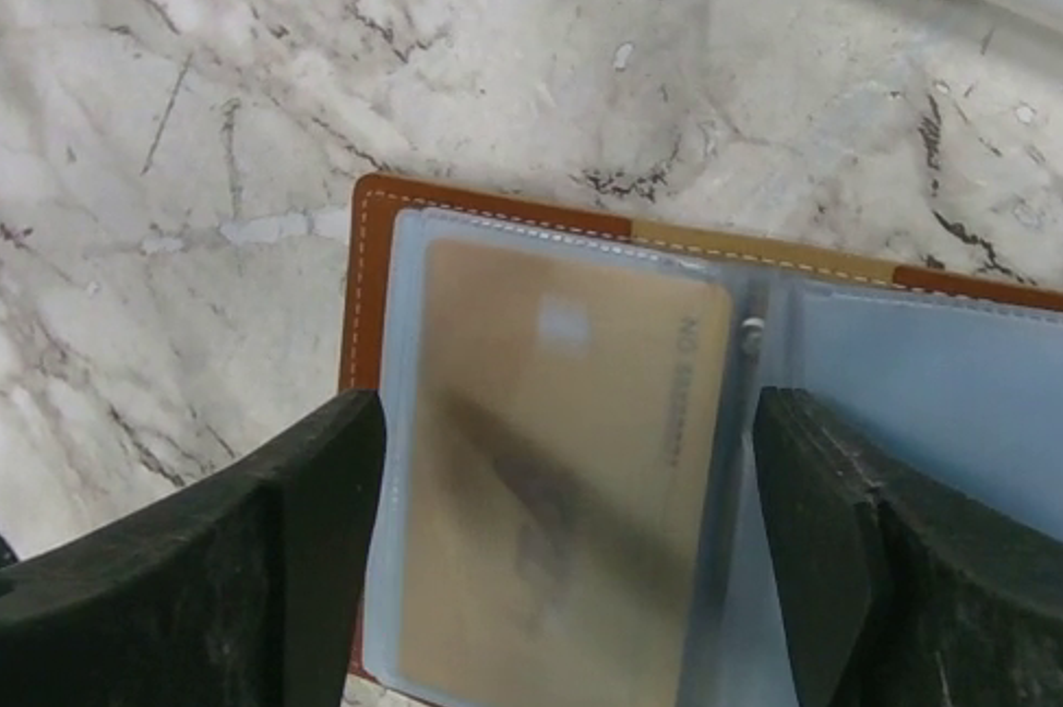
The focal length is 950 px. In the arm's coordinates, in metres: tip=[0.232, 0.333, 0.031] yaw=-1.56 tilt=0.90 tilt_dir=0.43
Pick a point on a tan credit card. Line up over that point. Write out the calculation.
Tan credit card: at (572, 348)
Spot straight below the gripper: (595, 398)
Gap right in the image ≈ -0.003 m
Gap up in the image ≈ 0.008 m
Image right, in the arm's axes = (cos(yaw), sin(yaw)) = (cos(-1.56), sin(-1.56)) = (0.011, -1.000)
Image up, in the arm's axes = (-sin(yaw), cos(yaw)) = (1.000, 0.011)
Move = gap right · image right + gap up · image up = -0.003 · (0.011, -1.000) + 0.008 · (1.000, 0.011) = (0.008, 0.003) m
New position = tip + move = (0.232, 0.333) + (0.008, 0.003) = (0.240, 0.336) m
Distance to move = √(0.008² + 0.003²) = 0.009 m
Lined up before the move (within 0.02 m)? 0.009 < 0.02, so yes
